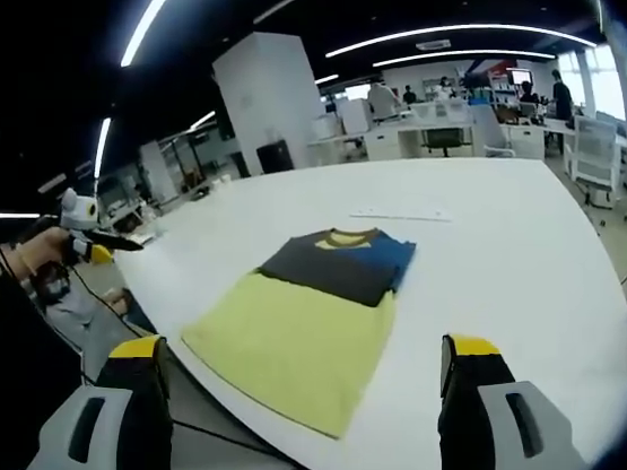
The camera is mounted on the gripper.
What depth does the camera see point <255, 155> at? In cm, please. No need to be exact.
around 335cm
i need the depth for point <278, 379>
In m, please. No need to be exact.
around 0.29m
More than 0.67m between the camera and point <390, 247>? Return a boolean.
false
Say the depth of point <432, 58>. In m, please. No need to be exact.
around 4.38m
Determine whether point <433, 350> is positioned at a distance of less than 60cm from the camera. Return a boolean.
true
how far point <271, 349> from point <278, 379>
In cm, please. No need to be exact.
around 6cm
